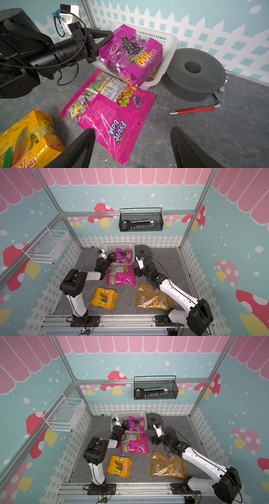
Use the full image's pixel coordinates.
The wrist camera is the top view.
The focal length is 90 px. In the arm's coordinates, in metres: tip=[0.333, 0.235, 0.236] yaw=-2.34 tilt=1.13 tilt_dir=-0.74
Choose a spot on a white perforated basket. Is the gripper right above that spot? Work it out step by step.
White perforated basket: pixel (169, 43)
Where the gripper would land: (137, 152)
Error right in the image ≈ 0.151 m
Error up in the image ≈ 0.360 m
Image right, in the arm's axes = (cos(yaw), sin(yaw)) = (cos(-2.34), sin(-2.34)) = (-0.696, -0.718)
Image up, in the arm's axes = (-sin(yaw), cos(yaw)) = (0.718, -0.696)
Move = error right × image right + error up × image up = 0.151 × (-0.696, -0.718) + 0.360 × (0.718, -0.696) = (0.153, -0.359) m
New position = tip + move = (0.333, 0.235) + (0.153, -0.359) = (0.486, -0.124) m
Length of the move = √(0.153² + (-0.359)²) = 0.390 m
Lined up (within 0.02 m)? 0.390 ≥ 0.02, so no
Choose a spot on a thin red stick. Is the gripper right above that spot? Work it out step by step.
Thin red stick: pixel (195, 109)
Where the gripper would land: (137, 152)
Error right in the image ≈ 0.198 m
Error up in the image ≈ 0.109 m
Image right, in the arm's axes = (cos(yaw), sin(yaw)) = (cos(-2.34), sin(-2.34)) = (-0.696, -0.718)
Image up, in the arm's axes = (-sin(yaw), cos(yaw)) = (0.718, -0.696)
Move = error right × image right + error up × image up = 0.198 × (-0.696, -0.718) + 0.109 × (0.718, -0.696) = (-0.060, -0.218) m
New position = tip + move = (0.333, 0.235) + (-0.060, -0.218) = (0.273, 0.017) m
Length of the move = √((-0.060)² + (-0.218)²) = 0.226 m
Lined up (within 0.02 m)? 0.226 ≥ 0.02, so no
